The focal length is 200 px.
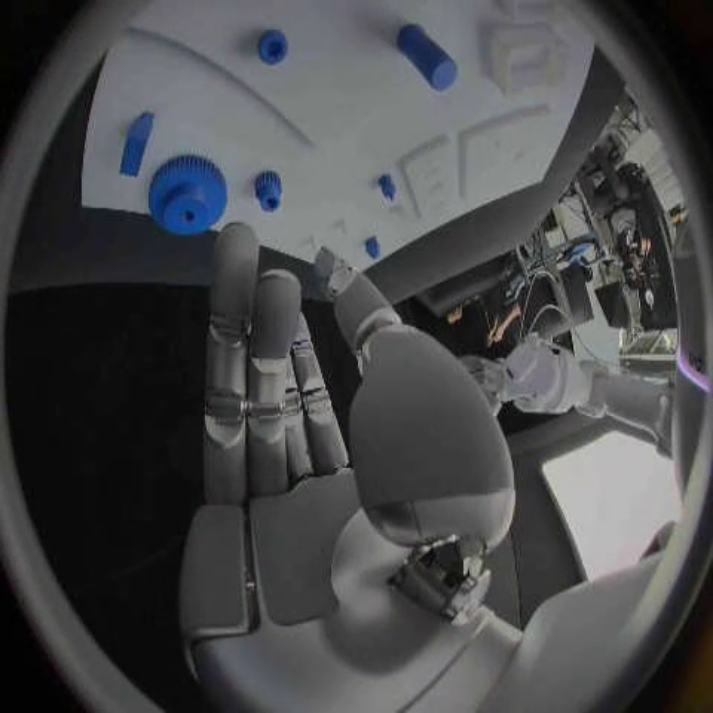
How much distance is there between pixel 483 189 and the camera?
0.662ft

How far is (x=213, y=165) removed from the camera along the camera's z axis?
0.301 feet

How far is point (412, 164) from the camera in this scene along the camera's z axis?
0.148 meters

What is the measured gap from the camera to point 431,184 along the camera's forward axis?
7.08 inches

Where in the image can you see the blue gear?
(189,192)

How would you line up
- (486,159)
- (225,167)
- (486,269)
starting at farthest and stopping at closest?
(486,269)
(486,159)
(225,167)

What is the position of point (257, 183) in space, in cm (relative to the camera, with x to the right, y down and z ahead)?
(-7.2, -10.6, 12.1)

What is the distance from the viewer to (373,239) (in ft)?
0.860

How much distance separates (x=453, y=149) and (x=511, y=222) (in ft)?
1.069

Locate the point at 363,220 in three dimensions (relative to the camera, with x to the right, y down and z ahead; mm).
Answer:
(15, -134, 224)

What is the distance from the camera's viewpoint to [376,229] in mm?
250

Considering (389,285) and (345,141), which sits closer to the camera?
(345,141)

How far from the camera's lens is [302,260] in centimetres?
26.5

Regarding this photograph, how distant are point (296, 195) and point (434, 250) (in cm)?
33.1

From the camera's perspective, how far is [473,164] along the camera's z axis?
15.8cm

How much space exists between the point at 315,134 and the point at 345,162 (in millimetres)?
39

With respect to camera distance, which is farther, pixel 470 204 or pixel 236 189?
pixel 470 204

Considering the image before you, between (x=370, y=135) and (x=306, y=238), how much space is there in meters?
0.123
